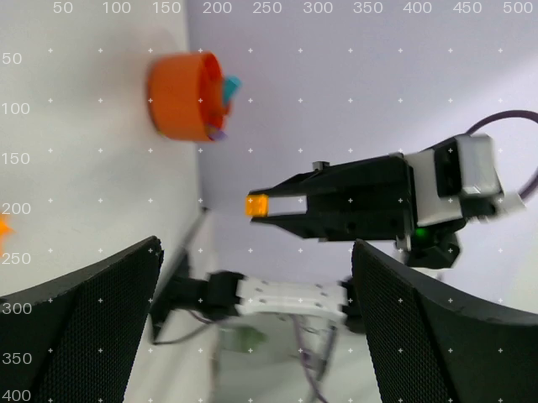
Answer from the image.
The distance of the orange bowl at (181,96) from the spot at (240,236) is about 0.51 m.
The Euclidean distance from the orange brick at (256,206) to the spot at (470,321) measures 0.20 m.
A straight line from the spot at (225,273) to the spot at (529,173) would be 0.72 m long.
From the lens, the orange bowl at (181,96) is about 0.50 m away.
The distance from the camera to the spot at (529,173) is 0.74 m.
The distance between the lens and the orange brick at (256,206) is 0.26 m.
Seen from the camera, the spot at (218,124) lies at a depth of 0.58 m.
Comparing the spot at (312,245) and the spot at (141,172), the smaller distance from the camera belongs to the spot at (141,172).
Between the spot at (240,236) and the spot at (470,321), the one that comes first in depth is the spot at (470,321).
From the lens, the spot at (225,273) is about 0.64 m away.
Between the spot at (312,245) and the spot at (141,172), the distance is 0.55 m.
